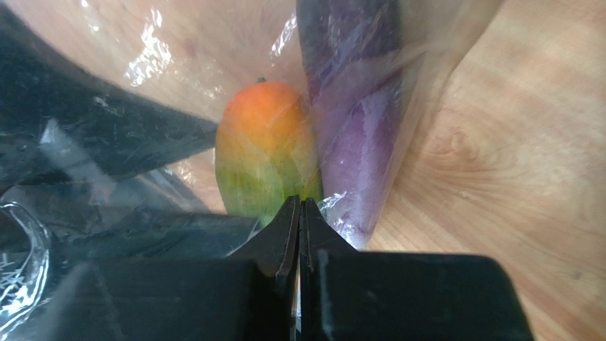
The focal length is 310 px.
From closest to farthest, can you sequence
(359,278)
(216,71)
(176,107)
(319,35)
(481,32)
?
(359,278)
(481,32)
(319,35)
(216,71)
(176,107)

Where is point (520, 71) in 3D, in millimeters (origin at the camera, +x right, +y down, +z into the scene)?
(94, -42, 129)

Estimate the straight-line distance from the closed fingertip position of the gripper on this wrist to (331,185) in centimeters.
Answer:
3.4

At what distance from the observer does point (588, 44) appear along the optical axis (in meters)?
0.116

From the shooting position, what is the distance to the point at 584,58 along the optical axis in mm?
117

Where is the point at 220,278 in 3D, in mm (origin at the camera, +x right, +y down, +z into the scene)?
(-8, 12, 33)

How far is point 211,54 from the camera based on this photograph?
22.3 centimetres

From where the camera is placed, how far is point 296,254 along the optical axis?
0.090 metres

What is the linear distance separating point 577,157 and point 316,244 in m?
0.121

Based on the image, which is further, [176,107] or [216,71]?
[176,107]

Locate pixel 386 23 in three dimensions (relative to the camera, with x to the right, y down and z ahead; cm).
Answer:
(4.3, -7.1, 14.9)

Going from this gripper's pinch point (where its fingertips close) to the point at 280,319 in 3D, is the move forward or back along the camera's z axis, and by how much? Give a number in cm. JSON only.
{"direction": "back", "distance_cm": 9.1}

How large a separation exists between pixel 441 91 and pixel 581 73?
0.165 ft

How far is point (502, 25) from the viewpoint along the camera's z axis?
128 millimetres

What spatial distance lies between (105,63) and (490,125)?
0.339m

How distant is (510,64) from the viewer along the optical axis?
130 mm

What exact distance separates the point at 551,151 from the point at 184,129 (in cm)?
19.1

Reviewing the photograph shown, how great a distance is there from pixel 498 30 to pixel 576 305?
5.10 inches

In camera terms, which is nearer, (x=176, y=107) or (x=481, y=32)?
(x=481, y=32)

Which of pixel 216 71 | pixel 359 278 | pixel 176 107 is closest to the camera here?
pixel 359 278

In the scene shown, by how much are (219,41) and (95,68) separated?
0.615 feet

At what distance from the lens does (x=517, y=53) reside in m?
0.128

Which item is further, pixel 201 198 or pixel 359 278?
pixel 201 198

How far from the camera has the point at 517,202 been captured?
0.142 meters

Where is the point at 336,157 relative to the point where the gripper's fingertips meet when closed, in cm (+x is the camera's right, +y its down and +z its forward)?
(2.2, -2.4, 2.4)

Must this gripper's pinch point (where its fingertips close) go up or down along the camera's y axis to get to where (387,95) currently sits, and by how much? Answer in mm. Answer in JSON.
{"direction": "up", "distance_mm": 55}

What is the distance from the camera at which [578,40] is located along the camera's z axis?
0.383 ft
